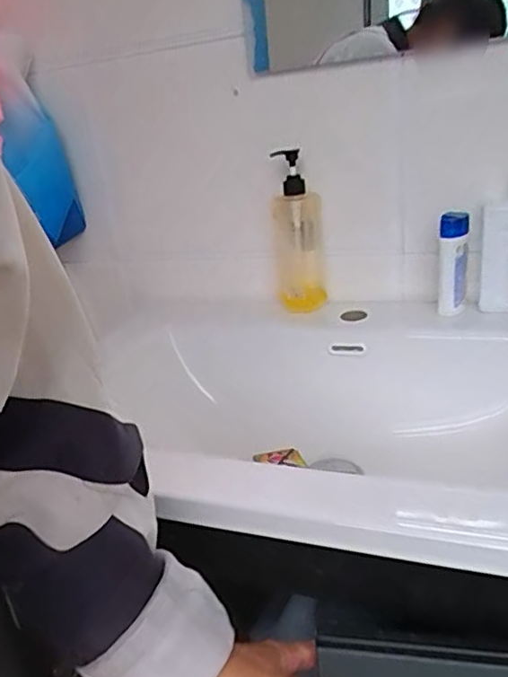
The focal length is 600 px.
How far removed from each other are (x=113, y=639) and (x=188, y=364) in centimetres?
56.2

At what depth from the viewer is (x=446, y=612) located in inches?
18.37

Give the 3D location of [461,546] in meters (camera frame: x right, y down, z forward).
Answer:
(0.143, 0.143, 0.411)

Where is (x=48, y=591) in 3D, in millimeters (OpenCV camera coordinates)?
(-125, 154, 350)

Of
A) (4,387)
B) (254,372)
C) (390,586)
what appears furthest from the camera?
(254,372)

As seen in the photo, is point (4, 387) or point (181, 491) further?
point (181, 491)

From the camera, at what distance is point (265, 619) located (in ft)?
1.723

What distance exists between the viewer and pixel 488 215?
0.774m

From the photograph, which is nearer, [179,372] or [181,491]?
[181,491]

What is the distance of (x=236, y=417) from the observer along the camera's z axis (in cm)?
86.5

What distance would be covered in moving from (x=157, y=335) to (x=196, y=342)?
6.1cm

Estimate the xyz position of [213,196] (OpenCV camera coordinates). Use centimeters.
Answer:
(-6.5, -22.1, 94.1)

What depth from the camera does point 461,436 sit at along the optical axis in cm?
74.2

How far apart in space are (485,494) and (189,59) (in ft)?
2.407

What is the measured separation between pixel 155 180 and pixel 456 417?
1.920 ft

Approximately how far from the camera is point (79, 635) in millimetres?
358

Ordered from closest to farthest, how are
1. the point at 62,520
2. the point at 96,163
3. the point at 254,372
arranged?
the point at 62,520 < the point at 254,372 < the point at 96,163

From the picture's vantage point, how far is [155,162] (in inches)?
38.00

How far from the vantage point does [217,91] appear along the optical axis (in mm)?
884

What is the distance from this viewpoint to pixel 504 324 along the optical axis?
0.777 m

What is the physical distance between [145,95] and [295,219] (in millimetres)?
311

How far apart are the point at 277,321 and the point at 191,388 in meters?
0.162
